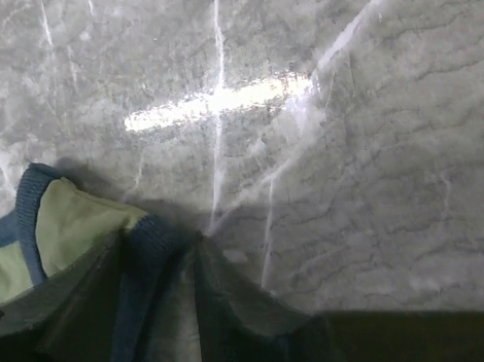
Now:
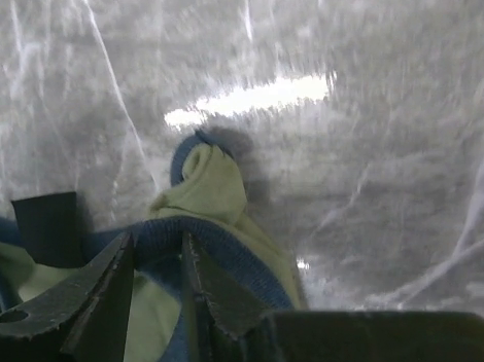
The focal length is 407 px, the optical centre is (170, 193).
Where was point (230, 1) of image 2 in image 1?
[32, 10]
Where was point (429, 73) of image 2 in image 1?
[171, 68]
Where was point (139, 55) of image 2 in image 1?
out of view
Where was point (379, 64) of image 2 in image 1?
[137, 61]
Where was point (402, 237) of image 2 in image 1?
[174, 212]
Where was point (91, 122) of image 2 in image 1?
out of view
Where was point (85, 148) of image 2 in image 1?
out of view
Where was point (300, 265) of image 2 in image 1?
hidden
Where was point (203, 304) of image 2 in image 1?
on the gripper
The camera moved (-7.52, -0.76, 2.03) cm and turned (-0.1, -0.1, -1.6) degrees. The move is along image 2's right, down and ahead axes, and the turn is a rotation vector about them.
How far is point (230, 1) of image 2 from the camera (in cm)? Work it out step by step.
Same point in image 1: (32, 10)
Lens distortion: small
Without the rotation = (32, 10) rotated by (0.1, 0.1, 1.6) degrees = (38, 5)
Parallax in x = 38 − 230 = -192 px
Pixels from centre = 38 − 170 = -132 px
Depth = (focal length × move right − pixels from centre × move ahead) / parallax = (407 × (-7.52) − (-132) × 2.03) / (-192) = (-3060.64 − (-267.96)) / (-192) = -2792.68 / (-192) = 14.5 cm
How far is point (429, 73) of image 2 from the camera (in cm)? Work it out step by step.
Same point in image 1: (171, 68)
Lens distortion: small
Without the rotation = (171, 68) rotated by (0.1, 0.1, 1.6) degrees = (175, 67)
Parallax in x = 175 − 429 = -254 px
Pixels from centre = 175 − 170 = 5 px
Depth = (focal length × move right − pixels from centre × move ahead) / parallax = (407 × (-7.52) − 5 × 2.03) / (-254) = (-3060.64 − 10.15) / (-254) = -3070.79 / (-254) = 12.1 cm
